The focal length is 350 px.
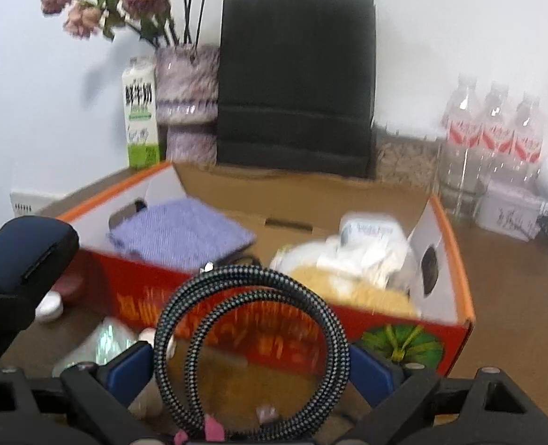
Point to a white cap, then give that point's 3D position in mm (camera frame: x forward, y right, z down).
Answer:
(50,306), at (249, -191, 67)

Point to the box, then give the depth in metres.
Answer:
(138,296), 0.230 metres

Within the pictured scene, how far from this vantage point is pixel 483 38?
0.465 metres

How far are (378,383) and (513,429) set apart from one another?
56 millimetres

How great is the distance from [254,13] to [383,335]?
51.6cm

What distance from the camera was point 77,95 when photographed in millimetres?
800

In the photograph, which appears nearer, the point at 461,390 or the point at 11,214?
the point at 461,390

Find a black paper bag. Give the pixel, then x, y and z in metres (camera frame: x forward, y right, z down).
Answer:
(293, 80), at (0.516, 0.032, -0.223)

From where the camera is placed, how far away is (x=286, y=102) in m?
0.533

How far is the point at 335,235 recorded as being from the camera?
1.346 feet

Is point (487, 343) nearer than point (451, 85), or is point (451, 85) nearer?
point (487, 343)

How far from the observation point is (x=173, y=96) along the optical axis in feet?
1.875

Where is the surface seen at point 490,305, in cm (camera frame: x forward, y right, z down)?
(29.4, 21.9, 7.6)

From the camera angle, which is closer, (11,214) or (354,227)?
(354,227)

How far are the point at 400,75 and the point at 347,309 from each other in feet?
1.696

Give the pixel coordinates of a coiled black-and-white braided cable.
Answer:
(251, 277)

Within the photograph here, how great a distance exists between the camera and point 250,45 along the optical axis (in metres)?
0.515

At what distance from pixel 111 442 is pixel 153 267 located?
170mm

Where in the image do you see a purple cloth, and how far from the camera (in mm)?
(180, 235), 323 mm

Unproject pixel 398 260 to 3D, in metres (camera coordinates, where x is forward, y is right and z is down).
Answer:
(0.291, 0.108, 0.031)

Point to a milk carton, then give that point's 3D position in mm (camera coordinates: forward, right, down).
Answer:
(140, 117), at (644, -261, -216)

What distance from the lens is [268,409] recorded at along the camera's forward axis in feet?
0.617

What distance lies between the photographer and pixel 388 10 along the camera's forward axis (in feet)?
1.670
